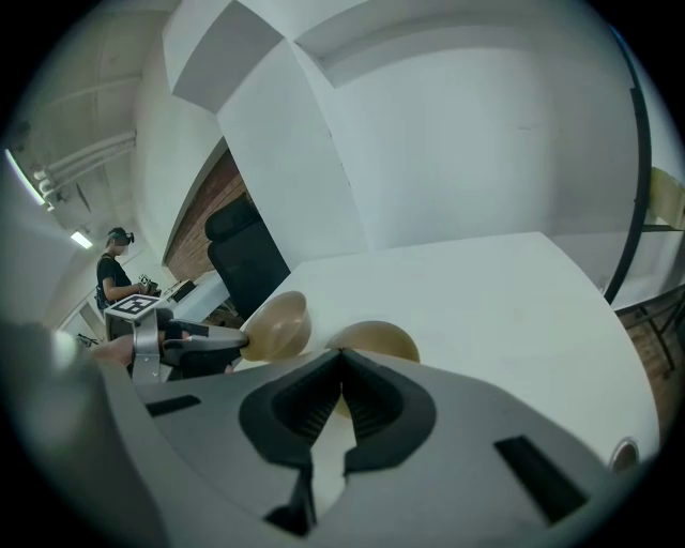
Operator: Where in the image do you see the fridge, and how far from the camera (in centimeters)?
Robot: no fridge visible
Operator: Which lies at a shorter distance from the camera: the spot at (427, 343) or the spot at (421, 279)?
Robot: the spot at (427, 343)
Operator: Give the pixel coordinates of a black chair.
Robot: (241, 267)
